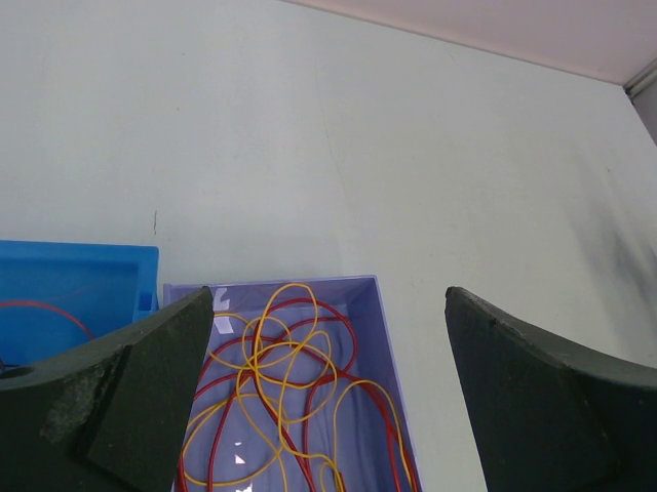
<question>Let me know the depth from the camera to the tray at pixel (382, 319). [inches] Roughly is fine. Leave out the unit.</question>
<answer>13</answer>
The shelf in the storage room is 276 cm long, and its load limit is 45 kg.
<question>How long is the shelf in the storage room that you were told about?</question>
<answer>The shelf in the storage room is 276 cm long.</answer>
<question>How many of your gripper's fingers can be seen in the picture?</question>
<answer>Two</answer>
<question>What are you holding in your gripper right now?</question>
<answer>Nothing</answer>
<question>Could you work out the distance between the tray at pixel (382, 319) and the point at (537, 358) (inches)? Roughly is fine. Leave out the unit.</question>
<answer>10</answer>
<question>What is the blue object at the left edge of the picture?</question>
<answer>A plastic bin</answer>
